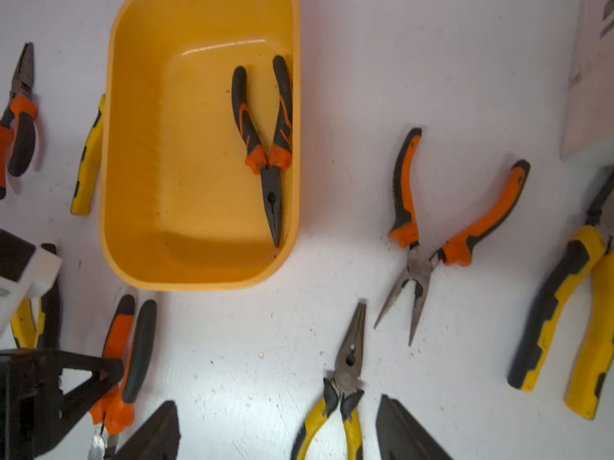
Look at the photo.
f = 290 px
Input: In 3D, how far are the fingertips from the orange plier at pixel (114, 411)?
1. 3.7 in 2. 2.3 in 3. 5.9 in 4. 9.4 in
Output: 4
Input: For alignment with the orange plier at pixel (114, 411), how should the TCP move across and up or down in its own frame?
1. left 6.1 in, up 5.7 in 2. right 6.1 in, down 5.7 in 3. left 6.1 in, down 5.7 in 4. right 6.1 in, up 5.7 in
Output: 3
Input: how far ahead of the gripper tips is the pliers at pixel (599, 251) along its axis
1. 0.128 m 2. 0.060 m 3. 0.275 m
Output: 1
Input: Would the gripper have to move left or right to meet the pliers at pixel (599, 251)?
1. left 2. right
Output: 2
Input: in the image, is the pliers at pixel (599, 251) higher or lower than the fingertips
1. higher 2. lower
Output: 1
